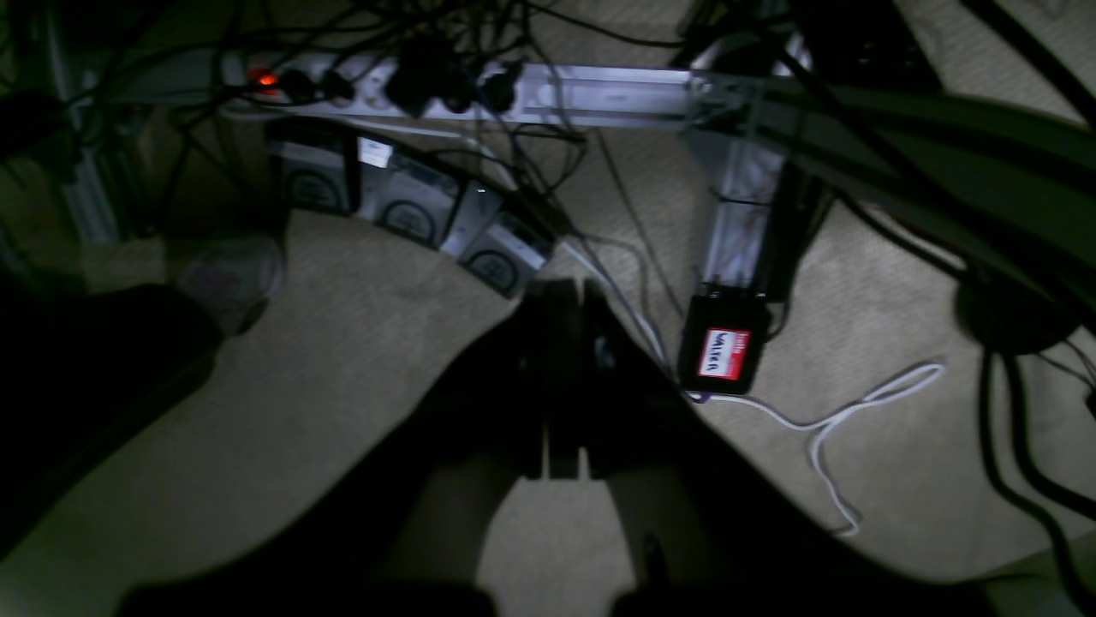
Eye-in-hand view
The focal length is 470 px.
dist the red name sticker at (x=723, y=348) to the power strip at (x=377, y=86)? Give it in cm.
Best guess: 49.6 cm.
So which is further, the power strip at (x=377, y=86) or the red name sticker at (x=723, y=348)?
The red name sticker is further.
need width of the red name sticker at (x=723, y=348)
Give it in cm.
Around 5.6 cm across.
